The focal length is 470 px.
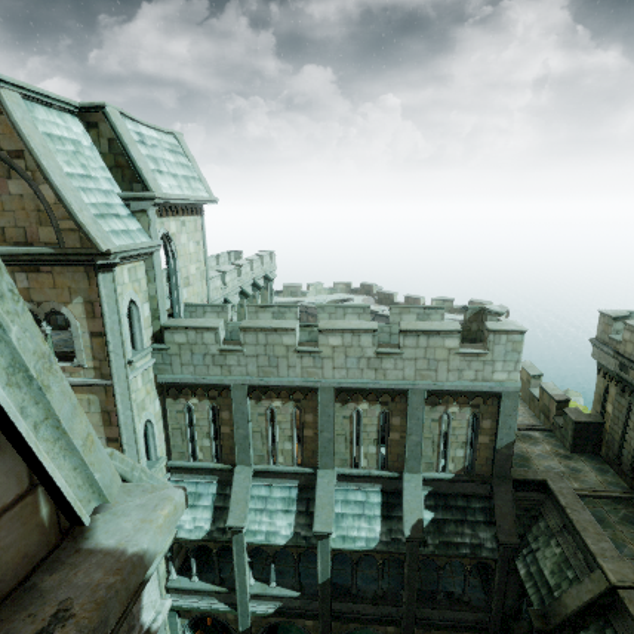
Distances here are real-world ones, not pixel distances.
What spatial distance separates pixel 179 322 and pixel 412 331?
827 cm

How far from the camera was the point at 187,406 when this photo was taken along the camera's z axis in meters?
17.8

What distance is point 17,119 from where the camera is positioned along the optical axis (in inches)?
512

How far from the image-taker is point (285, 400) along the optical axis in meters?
17.3

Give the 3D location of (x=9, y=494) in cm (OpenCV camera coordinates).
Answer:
(-117, 68, 175)

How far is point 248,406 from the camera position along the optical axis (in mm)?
17266

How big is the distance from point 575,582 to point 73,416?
52.9 ft

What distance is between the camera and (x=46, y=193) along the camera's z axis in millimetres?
13734

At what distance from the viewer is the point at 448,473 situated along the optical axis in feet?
56.5

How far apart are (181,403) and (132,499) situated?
16207 millimetres

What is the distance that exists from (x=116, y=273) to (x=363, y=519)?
479 inches

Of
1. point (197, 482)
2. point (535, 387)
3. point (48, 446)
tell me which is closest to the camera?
point (48, 446)

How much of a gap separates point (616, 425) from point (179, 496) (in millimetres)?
20741

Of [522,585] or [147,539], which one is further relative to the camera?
[522,585]

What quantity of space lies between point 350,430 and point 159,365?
7451 mm

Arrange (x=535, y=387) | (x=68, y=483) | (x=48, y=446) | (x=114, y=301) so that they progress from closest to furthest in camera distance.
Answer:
(x=48, y=446), (x=68, y=483), (x=114, y=301), (x=535, y=387)

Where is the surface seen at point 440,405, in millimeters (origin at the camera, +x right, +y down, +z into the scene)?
(4408, 3222, 16737)

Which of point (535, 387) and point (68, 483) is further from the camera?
point (535, 387)

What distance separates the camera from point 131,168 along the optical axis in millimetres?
16497

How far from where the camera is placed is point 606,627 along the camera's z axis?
1183cm

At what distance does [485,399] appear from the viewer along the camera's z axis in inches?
648

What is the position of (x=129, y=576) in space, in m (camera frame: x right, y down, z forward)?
(-0.79, 1.10, 1.91)

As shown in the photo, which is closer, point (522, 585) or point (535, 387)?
point (522, 585)
